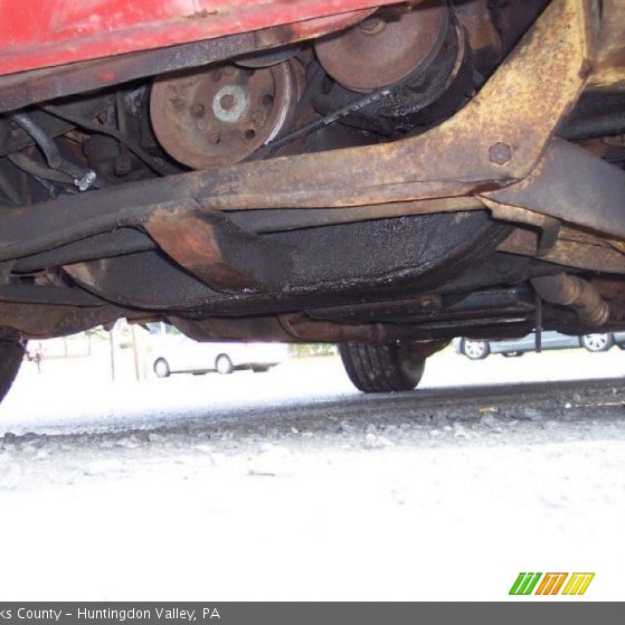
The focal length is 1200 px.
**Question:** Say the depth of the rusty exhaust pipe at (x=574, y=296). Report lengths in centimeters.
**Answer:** About 218.1 centimeters from the camera.

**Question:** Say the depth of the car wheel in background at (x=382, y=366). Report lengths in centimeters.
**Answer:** About 363.1 centimeters from the camera.

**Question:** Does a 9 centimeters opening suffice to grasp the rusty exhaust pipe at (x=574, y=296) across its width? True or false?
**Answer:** True

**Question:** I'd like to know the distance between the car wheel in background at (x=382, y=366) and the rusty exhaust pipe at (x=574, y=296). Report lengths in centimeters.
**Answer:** About 147.0 centimeters.

